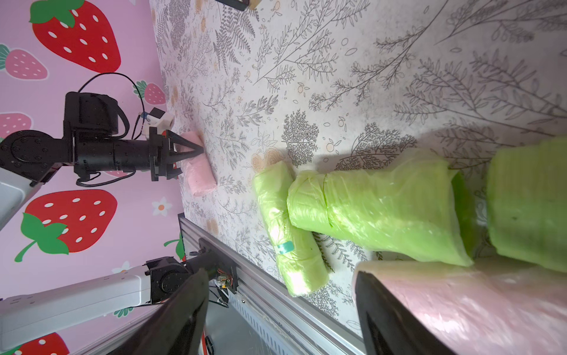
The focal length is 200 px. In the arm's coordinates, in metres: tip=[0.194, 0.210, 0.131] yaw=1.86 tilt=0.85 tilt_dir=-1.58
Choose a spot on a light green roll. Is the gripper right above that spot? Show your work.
Light green roll: pixel (388, 209)
Where the gripper would land: (358, 230)
Gap right in the image ≈ 0.018 m
Gap up in the image ≈ 0.022 m
Image right, in the arm's axes = (cos(yaw), sin(yaw)) = (cos(1.86), sin(1.86)) = (-0.285, 0.958)
Image up, in the arm's axes = (-sin(yaw), cos(yaw)) = (-0.958, -0.285)
Move = gap right · image right + gap up · image up = 0.018 · (-0.285, 0.958) + 0.022 · (-0.958, -0.285) = (-0.026, 0.011) m
Goal = tip + move = (0.194, 0.210) + (-0.026, 0.011) = (0.168, 0.221) m
Distance to move = √((-0.026)² + 0.011²) = 0.028 m
Lined up (within 0.02 m)? 0.028 ≥ 0.02, so no
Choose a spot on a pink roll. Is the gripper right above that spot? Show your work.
Pink roll: pixel (199, 182)
Where the gripper would land: (358, 230)
Gap right in the image ≈ -0.364 m
Gap up in the image ≈ -0.048 m, after correcting for the viewing angle (in raw pixels, the point is above the landing spot)
Image right, in the arm's axes = (cos(yaw), sin(yaw)) = (cos(1.86), sin(1.86)) = (-0.285, 0.958)
Image up, in the arm's axes = (-sin(yaw), cos(yaw)) = (-0.958, -0.285)
Move = gap right · image right + gap up · image up = -0.364 · (-0.285, 0.958) + (-0.048) · (-0.958, -0.285) = (0.150, -0.335) m
Goal = tip + move = (0.194, 0.210) + (0.150, -0.335) = (0.344, -0.125) m
Distance to move = √(0.150² + (-0.335)²) = 0.367 m
Lined up (within 0.02 m)? 0.367 ≥ 0.02, so no
